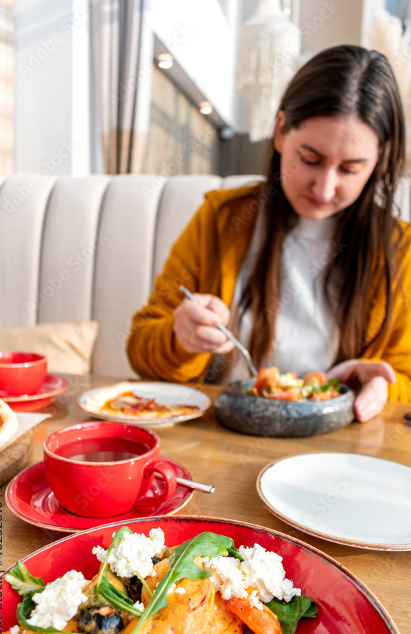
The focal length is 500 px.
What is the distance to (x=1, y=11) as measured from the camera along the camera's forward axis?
2.88m

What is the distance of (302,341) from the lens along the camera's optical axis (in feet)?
4.52

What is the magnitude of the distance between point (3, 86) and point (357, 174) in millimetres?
2610

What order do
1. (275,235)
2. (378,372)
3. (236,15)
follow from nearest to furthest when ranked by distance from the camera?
(378,372)
(275,235)
(236,15)

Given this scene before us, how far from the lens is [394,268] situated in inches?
51.4

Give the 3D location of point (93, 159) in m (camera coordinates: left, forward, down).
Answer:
(0.77, 3.41, -1.08)

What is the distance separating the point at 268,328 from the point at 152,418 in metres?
0.64

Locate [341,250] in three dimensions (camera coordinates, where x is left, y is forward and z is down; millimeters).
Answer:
(-383, 1391, -189)

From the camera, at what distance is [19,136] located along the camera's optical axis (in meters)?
3.14

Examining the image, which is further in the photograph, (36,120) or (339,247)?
(36,120)

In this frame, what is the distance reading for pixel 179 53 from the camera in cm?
447

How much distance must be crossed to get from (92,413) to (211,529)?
0.45 meters

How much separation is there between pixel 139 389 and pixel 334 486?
1.58 ft

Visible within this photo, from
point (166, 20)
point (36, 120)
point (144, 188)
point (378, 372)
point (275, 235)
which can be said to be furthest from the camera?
point (166, 20)

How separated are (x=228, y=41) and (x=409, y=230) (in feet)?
19.2

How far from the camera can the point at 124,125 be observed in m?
3.24

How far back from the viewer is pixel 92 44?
3253 millimetres

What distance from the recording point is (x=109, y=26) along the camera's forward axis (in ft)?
10.4

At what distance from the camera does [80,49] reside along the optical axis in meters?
3.12

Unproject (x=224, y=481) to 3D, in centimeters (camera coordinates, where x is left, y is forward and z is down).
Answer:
(-2, 61, 20)

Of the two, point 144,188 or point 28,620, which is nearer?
point 28,620

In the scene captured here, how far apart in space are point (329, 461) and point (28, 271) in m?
1.53
